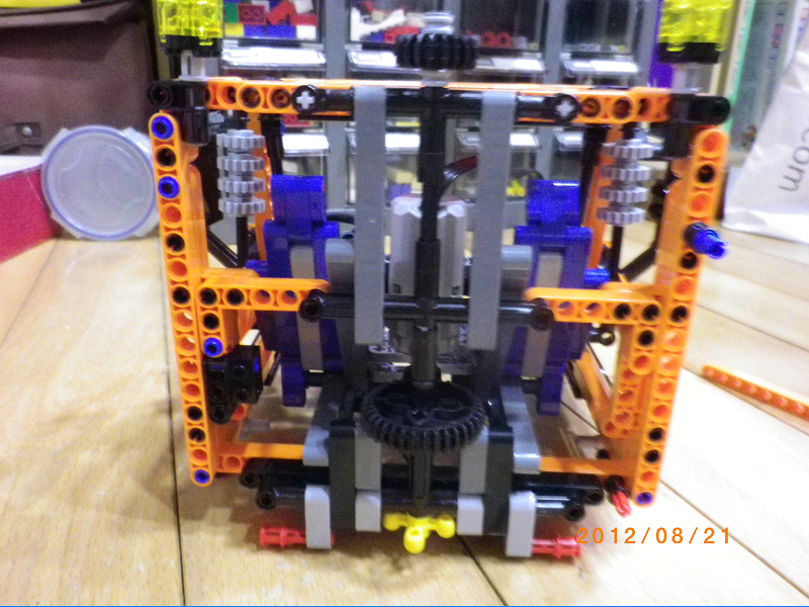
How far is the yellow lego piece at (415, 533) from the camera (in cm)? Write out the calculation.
Edge pixels: (383, 526), (455, 528)
True size ~ 2.4 cm
Size in the image = sqrt((455 - 383)**2 + (528 - 526)**2) = 72 px
Focal length ~ 650 px
Depth = focal length * true size / size in the image = 650 * 2.4 / 72 = 21.7 cm
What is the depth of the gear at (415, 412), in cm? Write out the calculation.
Edge pixels: (361, 416), (486, 416)
True size ~ 3.8 cm
Size in the image = 486 - 361 = 125 px
Depth = focal length * true size / size in the image = 650 * 3.8 / 125 = 19.8 cm
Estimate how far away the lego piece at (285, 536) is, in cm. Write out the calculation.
Edge pixels: (259, 536), (305, 537)
True size ~ 1.5 cm
Size in the image = sqrt((305 - 259)**2 + (537 - 536)**2) = 46 px
Depth = focal length * true size / size in the image = 650 * 1.5 / 46 = 21.2 cm
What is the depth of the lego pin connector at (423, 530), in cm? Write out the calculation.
Edge pixels: (383, 524), (456, 527)
True size ~ 2.4 cm
Size in the image = sqrt((456 - 383)**2 + (527 - 524)**2) = 73 px
Depth = focal length * true size / size in the image = 650 * 2.4 / 73 = 21.4 cm
